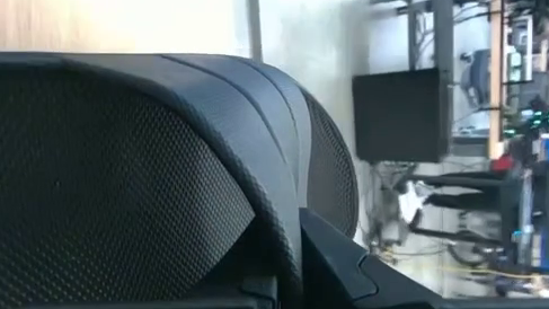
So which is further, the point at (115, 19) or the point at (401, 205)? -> The point at (401, 205)
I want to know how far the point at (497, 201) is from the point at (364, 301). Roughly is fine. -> 354 centimeters
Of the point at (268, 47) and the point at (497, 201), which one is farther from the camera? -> The point at (497, 201)
